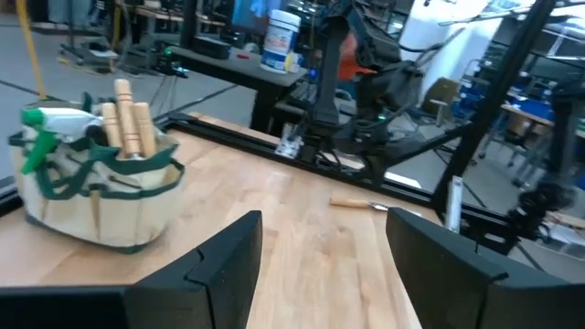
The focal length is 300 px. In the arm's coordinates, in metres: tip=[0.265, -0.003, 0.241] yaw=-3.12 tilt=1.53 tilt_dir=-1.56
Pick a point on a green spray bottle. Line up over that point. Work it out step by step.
Green spray bottle: pixel (61, 123)
Where the gripper would land: below the picture
Gap right in the picture ≈ -0.251 m
Gap up in the picture ≈ 0.222 m
Picture right, in the arm's axes = (cos(yaw), sin(yaw)) = (cos(-3.12), sin(-3.12)) = (-1.000, -0.022)
Picture up, in the arm's axes = (-sin(yaw), cos(yaw)) = (0.022, -1.000)
Move = gap right * picture right + gap up * picture up = -0.251 * (-1.000, -0.022) + 0.222 * (0.022, -1.000) = (0.256, -0.216) m
Target = tip + move = (0.265, -0.003) + (0.256, -0.216) = (0.521, -0.219) m
Length of the move = sqrt(0.256^2 + (-0.216)^2) = 0.335 m
Already lined up (within 0.02 m)? 0.335 >= 0.02, so no
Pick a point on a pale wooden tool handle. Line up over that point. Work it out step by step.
Pale wooden tool handle: pixel (141, 110)
Where the gripper would land: below the picture
Gap right in the picture ≈ -0.185 m
Gap up in the picture ≈ 0.261 m
Picture right, in the arm's axes = (cos(yaw), sin(yaw)) = (cos(-3.12), sin(-3.12)) = (-1.000, -0.022)
Picture up, in the arm's axes = (-sin(yaw), cos(yaw)) = (0.022, -1.000)
Move = gap right * picture right + gap up * picture up = -0.185 * (-1.000, -0.022) + 0.261 * (0.022, -1.000) = (0.191, -0.257) m
Target = tip + move = (0.265, -0.003) + (0.191, -0.257) = (0.456, -0.260) m
Length of the move = sqrt(0.191^2 + (-0.257)^2) = 0.320 m
Already lined up (within 0.02 m)? 0.320 >= 0.02, so no
